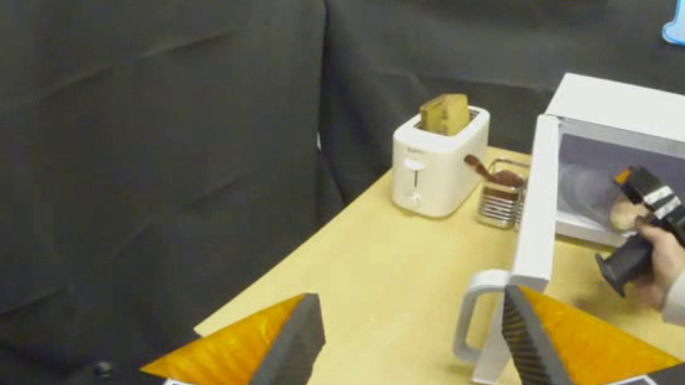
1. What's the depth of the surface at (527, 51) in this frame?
It's roughly 87.2 centimetres from the lens.
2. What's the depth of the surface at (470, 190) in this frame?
It's roughly 79.1 centimetres from the lens.
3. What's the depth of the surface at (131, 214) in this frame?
It's roughly 79.6 centimetres from the lens.
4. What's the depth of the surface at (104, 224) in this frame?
It's roughly 74.9 centimetres from the lens.
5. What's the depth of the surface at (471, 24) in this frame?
It's roughly 90.0 centimetres from the lens.
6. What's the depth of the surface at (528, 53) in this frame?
It's roughly 87.3 centimetres from the lens.
